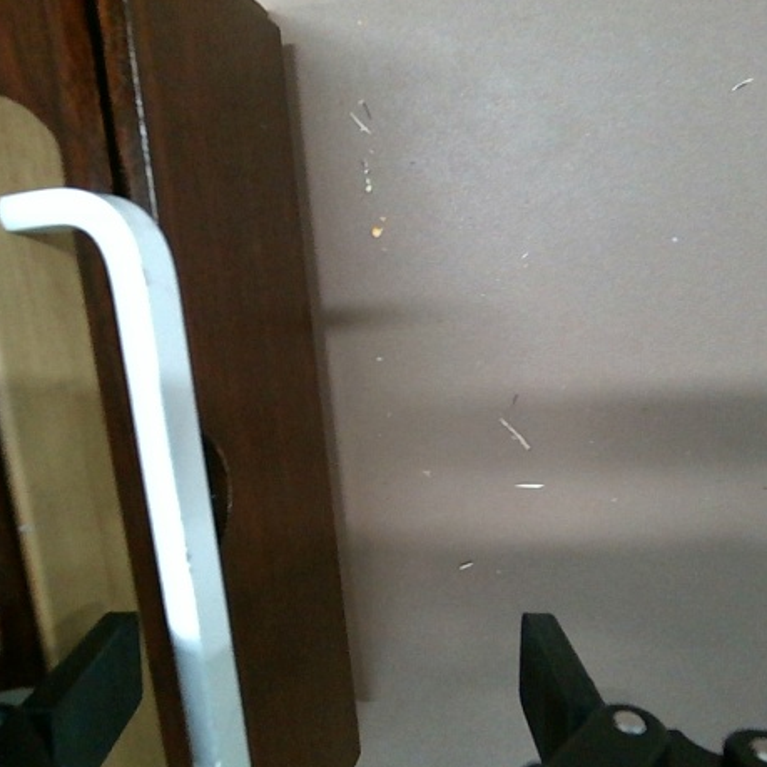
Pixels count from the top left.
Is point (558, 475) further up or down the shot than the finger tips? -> In the shot, point (558, 475) appears further up.
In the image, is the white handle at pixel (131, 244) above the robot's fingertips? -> Yes.
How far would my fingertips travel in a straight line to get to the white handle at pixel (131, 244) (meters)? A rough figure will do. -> 0.10 m from the fingertips.
